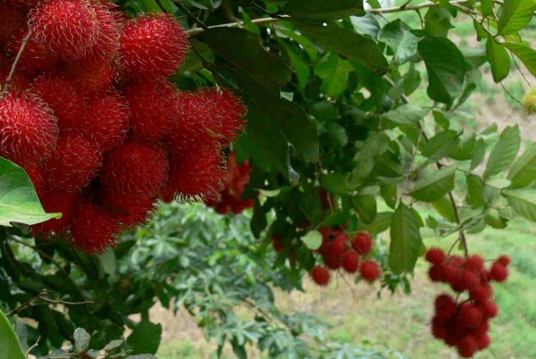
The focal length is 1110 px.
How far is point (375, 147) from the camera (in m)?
1.59
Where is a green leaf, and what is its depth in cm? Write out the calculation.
Pixel: (247, 55)
Endpoints: (206, 30), (288, 80)
Size in pixels = √((288 - 206)² + (80 - 30)²) = 96 px
True size ≈ 9.5 cm
Distance from the camera = focal length × true size / size in pixels = 1110 × 9.5 / 96 = 109.8 cm
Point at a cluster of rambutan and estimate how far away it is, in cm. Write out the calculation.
Pixel: (232, 188)
Endpoints: (224, 213), (235, 153)
Size in pixels = √((235 - 224)² + (213 - 153)²) = 61 px
True size ≈ 11.3 cm
Distance from the camera = focal length × true size / size in pixels = 1110 × 11.3 / 61 = 205.6 cm
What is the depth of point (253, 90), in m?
1.10
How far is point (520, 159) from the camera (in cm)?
161.3
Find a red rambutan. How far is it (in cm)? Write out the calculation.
Pixel: (153, 45)
Endpoints: (121, 64), (182, 29)
Size in pixels = √((182 - 121)² + (64 - 29)²) = 70 px
True size ≈ 6.2 cm
Distance from the camera = focal length × true size / size in pixels = 1110 × 6.2 / 70 = 98.3 cm
